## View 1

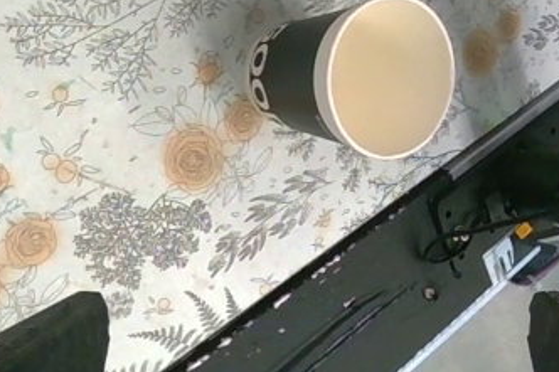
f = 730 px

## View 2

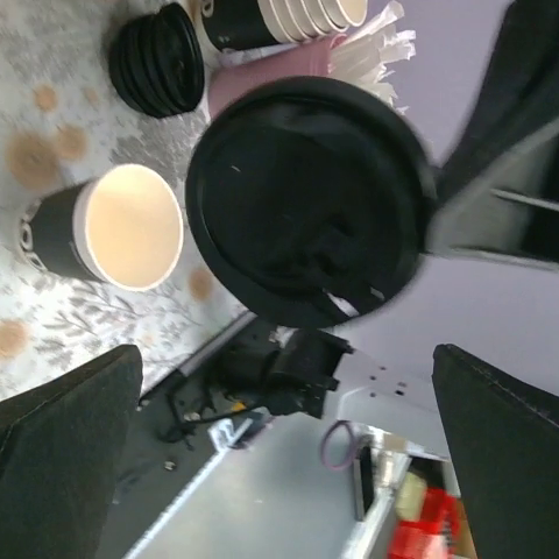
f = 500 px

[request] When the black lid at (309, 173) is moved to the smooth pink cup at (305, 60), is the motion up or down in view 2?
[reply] up
